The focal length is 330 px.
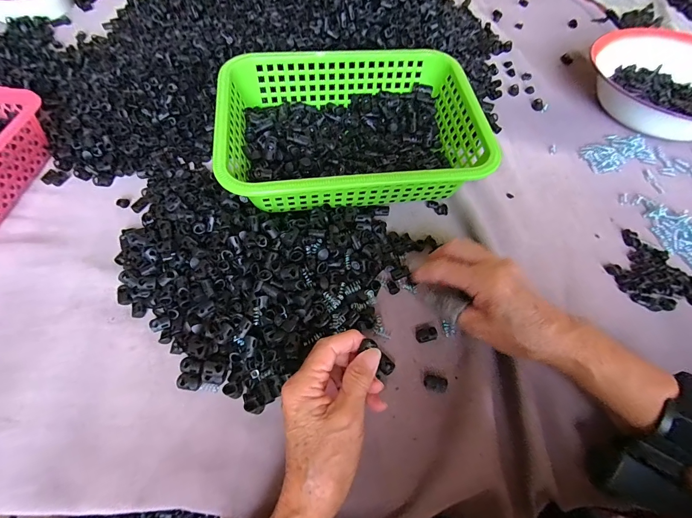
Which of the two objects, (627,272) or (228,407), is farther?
(627,272)

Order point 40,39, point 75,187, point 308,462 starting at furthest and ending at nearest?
point 40,39 → point 75,187 → point 308,462

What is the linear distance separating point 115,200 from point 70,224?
0.057 meters

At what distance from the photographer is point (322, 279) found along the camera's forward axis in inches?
13.34

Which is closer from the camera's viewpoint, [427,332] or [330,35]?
[427,332]

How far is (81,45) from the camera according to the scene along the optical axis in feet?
2.017

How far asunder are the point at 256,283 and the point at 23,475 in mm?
239

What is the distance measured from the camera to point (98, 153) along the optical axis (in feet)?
1.475

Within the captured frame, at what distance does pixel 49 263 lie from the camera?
0.365 m

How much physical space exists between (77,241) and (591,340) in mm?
526

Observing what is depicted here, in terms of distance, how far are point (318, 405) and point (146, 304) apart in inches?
8.80

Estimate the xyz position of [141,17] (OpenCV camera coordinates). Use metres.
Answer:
(-0.358, -0.423, 0.584)

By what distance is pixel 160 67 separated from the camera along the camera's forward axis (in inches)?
19.47

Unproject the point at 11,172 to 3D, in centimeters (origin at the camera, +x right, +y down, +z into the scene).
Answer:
(-40.9, -10.6, 40.9)

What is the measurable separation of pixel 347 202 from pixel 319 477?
26.9 cm

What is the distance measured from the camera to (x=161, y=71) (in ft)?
1.617

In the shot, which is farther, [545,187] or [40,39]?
[40,39]

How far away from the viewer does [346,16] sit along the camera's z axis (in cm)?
48.3

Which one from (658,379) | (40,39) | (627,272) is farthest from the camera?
(40,39)

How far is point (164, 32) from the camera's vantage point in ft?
1.764

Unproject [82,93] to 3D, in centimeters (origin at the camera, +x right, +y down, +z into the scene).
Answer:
(-39.7, -25.0, 50.4)

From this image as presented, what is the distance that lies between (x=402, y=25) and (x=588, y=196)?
35.9 cm

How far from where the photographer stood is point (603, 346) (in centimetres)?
26.3
